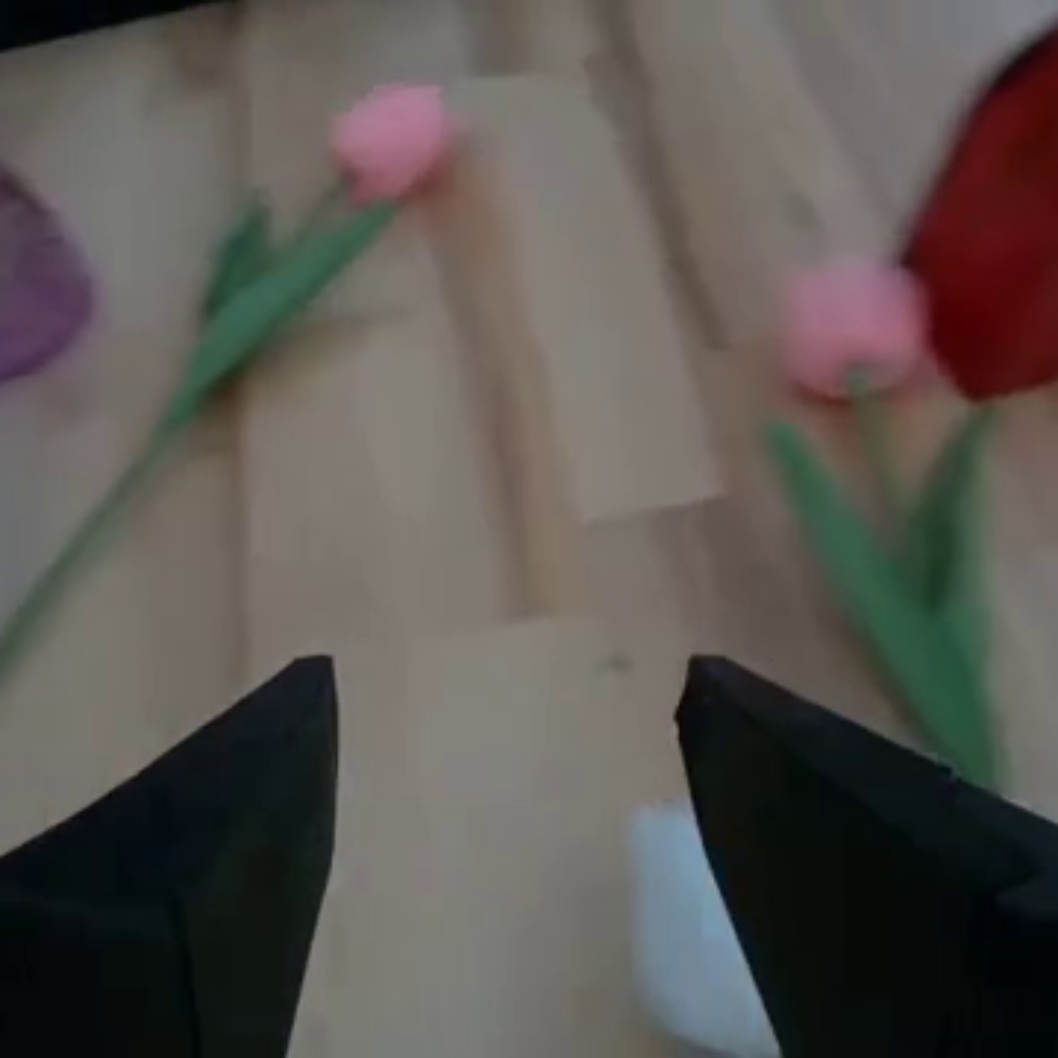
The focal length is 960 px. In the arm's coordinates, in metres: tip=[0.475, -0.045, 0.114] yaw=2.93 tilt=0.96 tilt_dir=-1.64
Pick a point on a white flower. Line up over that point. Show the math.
White flower: pixel (686, 938)
Going straight down, the gripper lands at: (584, 917)
Offset right in the picture ≈ 0.021 m
Offset up in the picture ≈ -0.006 m
Picture right, in the arm's axes = (cos(yaw), sin(yaw)) = (cos(2.93), sin(2.93)) = (-0.978, 0.210)
Picture up, in the arm's axes = (-sin(yaw), cos(yaw)) = (-0.210, -0.978)
Move = offset right * picture right + offset up * picture up = 0.021 * (-0.978, 0.210) + (-0.006) * (-0.210, -0.978) = (-0.019, 0.010) m
New position = tip + move = (0.475, -0.045) + (-0.019, 0.010) = (0.456, -0.035) m
Length of the move = sqrt((-0.019)^2 + 0.010^2) = 0.021 m
Lined up already (within 0.02 m)? 0.021 >= 0.02, so no
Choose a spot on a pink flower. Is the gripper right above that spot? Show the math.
Pink flower: pixel (850, 318)
Going straight down, the gripper lands at: (584, 917)
Offset right in the picture ≈ 0.082 m
Offset up in the picture ≈ 0.137 m
Picture right, in the arm's axes = (cos(yaw), sin(yaw)) = (cos(2.93), sin(2.93)) = (-0.978, 0.210)
Picture up, in the arm's axes = (-sin(yaw), cos(yaw)) = (-0.210, -0.978)
Move = offset right * picture right + offset up * picture up = 0.082 * (-0.978, 0.210) + 0.137 * (-0.210, -0.978) = (-0.109, -0.117) m
New position = tip + move = (0.475, -0.045) + (-0.109, -0.117) = (0.366, -0.162) m
Length of the move = sqrt((-0.109)^2 + (-0.117)^2) = 0.160 m
Lined up (within 0.02 m)? 0.160 >= 0.02, so no
